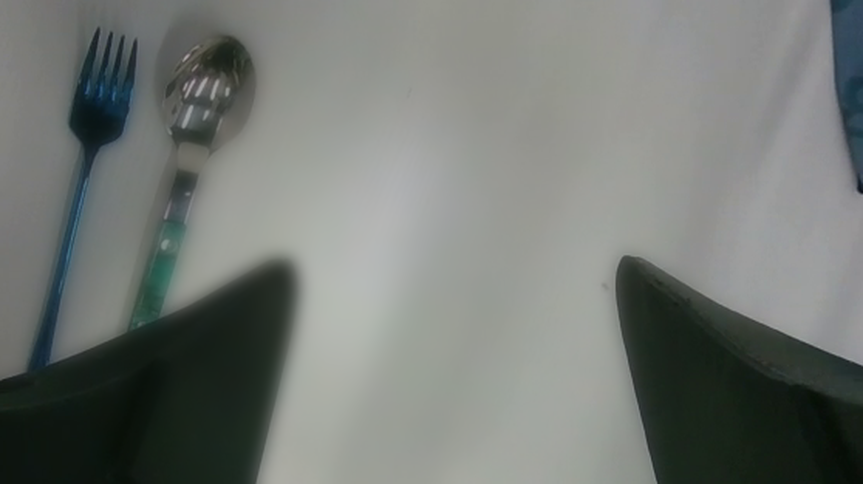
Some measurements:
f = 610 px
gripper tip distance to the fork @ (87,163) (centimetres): 23
